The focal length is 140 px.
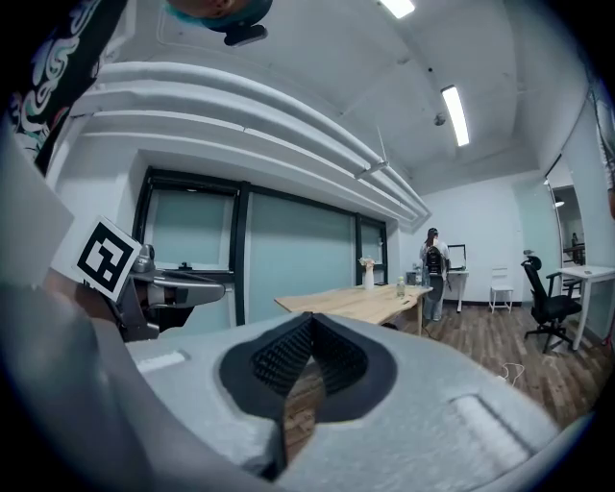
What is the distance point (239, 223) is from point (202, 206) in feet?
1.384

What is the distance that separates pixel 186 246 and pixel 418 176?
497.5 centimetres

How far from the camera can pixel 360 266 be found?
2.266m

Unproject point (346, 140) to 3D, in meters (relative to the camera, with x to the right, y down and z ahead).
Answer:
(0.306, -0.876, 1.067)

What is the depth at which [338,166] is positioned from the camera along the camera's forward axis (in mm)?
1432

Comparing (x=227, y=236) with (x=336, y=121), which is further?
(x=336, y=121)

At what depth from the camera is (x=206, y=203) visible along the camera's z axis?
121.1cm

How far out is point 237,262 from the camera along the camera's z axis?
1.252m

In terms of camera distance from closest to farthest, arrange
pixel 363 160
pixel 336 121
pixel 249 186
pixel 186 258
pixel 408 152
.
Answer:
pixel 186 258 → pixel 249 186 → pixel 363 160 → pixel 336 121 → pixel 408 152

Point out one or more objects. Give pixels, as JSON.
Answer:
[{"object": "office chair", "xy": [548, 313]}]

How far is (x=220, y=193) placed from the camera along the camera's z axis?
1243 millimetres

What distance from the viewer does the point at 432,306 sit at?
200.4 centimetres

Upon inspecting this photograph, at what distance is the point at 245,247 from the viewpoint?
1402 mm

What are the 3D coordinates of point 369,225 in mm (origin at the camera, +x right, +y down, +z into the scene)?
(1131, -355, 2662)

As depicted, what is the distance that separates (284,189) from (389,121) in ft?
7.842

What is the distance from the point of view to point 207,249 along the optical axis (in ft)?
3.943

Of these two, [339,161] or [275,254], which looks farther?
[275,254]

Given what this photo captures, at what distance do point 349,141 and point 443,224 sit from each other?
11.088 feet
